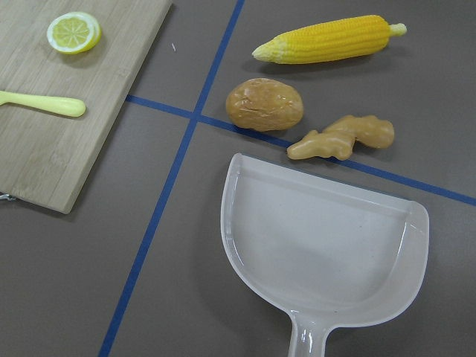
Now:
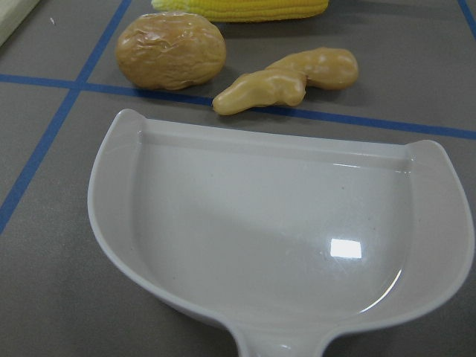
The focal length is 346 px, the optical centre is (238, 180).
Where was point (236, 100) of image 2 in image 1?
[304, 153]
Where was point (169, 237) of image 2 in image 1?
[252, 243]
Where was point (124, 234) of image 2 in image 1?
[227, 237]
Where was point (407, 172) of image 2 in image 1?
[403, 222]
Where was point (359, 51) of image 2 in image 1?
[402, 109]
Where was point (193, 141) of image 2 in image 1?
[270, 177]
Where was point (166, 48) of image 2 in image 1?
[264, 114]
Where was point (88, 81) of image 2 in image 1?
[202, 113]
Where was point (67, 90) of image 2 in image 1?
[188, 120]
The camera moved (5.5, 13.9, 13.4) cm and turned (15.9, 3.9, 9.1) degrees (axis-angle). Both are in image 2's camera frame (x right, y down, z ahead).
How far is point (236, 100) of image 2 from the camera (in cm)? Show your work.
Match in image 1: (304, 153)
Lens distortion: small
Without the rotation = (304, 153) rotated by (-15.9, -3.9, -9.1) degrees = (283, 241)
Shift in y = 241 - 100 = 141 px
Pixels from centre = 241 - 180 = 61 px
Depth = (focal length * move down - pixels from centre * move ahead) / shift = (346 * 13.9 - 61 * 13.4) / 141 = (4809.4 - 817.4) / 141 = 3992 / 141 = 28.3 cm
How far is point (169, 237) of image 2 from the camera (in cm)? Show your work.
Match in image 1: (252, 243)
Lens distortion: small
Without the rotation = (252, 243) rotated by (-15.9, -3.9, -9.1) degrees = (247, 348)
Shift in y = 348 - 237 = 111 px
Pixels from centre = 348 - 180 = 168 px
Depth = (focal length * move down - pixels from centre * move ahead) / shift = (346 * 13.9 - 168 * 13.4) / 111 = (4809.4 - 2251.2) / 111 = 2558.2 / 111 = 23.0 cm
